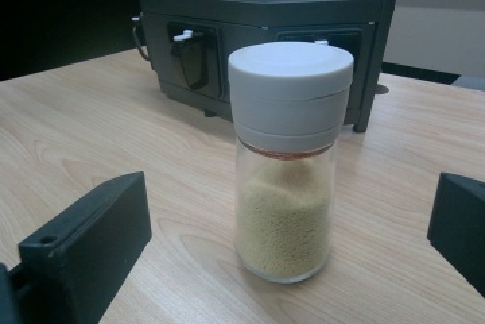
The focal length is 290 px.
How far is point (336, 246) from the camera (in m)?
0.24
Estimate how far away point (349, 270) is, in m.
0.23
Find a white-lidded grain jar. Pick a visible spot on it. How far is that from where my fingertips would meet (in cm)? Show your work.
Where the fingertips would meet: at (285, 179), depth ≈ 11.2 cm
White-lidded grain jar: at (288, 76), depth ≈ 13.3 cm
Ahead = object depth − fingertip depth = 13.3 − 11.2 = 2.1 cm
Right of the fingertips ≈ 0.3 cm
Down from the fingertips ≈ -4.5 cm
Total distance = √(ahead² + right² + down²) = √(2.1² + 0.3² + (-4.5)²) = 5.0 cm
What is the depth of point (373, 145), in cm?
38.0
